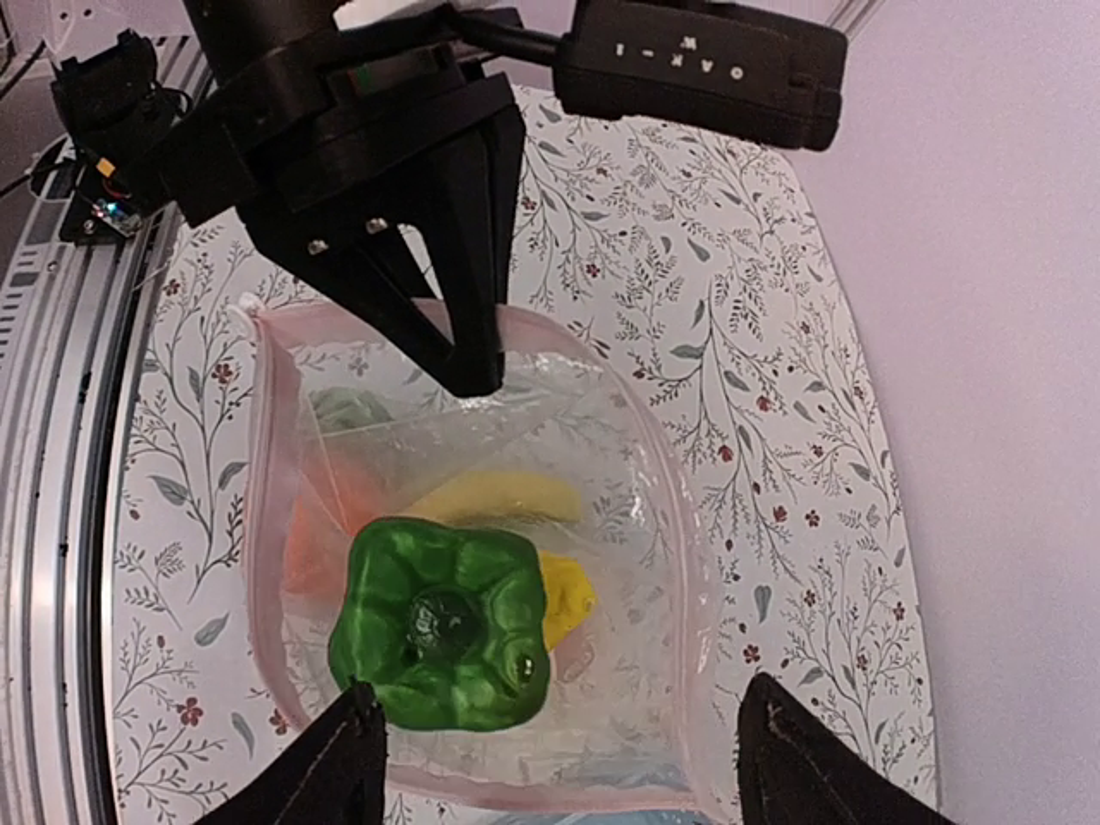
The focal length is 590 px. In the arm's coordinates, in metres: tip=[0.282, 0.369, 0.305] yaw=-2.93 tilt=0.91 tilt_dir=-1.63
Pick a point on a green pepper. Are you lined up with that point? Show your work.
Green pepper: pixel (444, 602)
Spot straight below the gripper: (473, 686)
Offset right in the image ~ -0.010 m
Offset up in the image ~ 0.027 m
Image right, in the arm's axes = (cos(yaw), sin(yaw)) = (cos(-2.93), sin(-2.93)) = (-0.978, -0.210)
Image up, in the arm's axes = (-sin(yaw), cos(yaw)) = (0.210, -0.978)
Move = offset right * image right + offset up * image up = -0.010 * (-0.978, -0.210) + 0.027 * (0.210, -0.978) = (0.015, -0.024) m
Goal = tip + move = (0.282, 0.369) + (0.015, -0.024) = (0.297, 0.345) m
Distance to move = sqrt(0.015**2 + (-0.024)**2) = 0.028 m
Lined up (within 0.02 m)? 0.028 >= 0.02, so no
